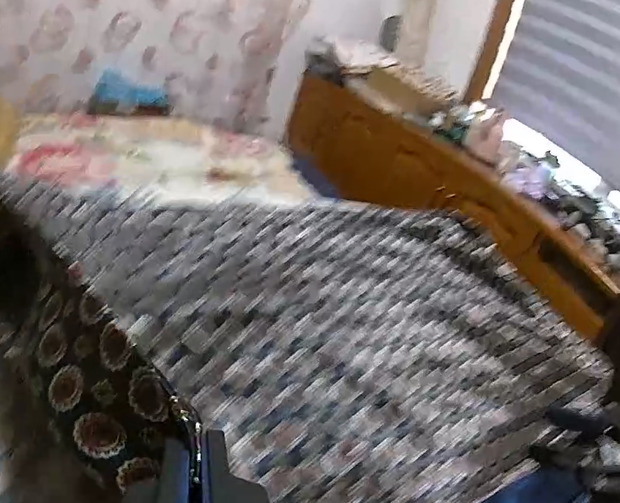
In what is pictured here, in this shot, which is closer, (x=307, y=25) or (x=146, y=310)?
(x=146, y=310)

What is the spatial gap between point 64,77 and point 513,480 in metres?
2.07

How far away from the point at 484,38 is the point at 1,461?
89.42 inches

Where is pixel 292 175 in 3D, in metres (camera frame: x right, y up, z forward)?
(-0.050, 0.244, 1.438)

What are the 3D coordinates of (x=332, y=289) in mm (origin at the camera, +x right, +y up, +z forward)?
(18, -29, 351)

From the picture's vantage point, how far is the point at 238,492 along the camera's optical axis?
0.301 ft

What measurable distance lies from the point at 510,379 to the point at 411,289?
12.1 cm

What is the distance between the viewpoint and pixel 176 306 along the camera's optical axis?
0.843 feet

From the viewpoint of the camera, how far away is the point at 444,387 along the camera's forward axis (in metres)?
0.31

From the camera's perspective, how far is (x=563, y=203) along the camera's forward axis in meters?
1.49

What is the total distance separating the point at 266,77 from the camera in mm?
2171

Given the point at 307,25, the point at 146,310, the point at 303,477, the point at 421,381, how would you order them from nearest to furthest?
the point at 303,477, the point at 146,310, the point at 421,381, the point at 307,25

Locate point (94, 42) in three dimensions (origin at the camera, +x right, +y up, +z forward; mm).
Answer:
(-865, 965, 1674)

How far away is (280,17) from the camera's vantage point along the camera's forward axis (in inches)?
79.64

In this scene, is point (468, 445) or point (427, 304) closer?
point (468, 445)

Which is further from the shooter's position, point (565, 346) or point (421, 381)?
point (565, 346)

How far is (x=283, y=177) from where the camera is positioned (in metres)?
1.38

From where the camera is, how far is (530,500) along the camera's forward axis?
0.24 metres

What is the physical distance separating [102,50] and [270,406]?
197.8 centimetres

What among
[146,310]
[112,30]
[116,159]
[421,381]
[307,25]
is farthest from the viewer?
[307,25]

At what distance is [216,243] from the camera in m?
0.33

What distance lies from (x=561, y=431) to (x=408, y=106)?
1714 mm

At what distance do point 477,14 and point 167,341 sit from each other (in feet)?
7.33
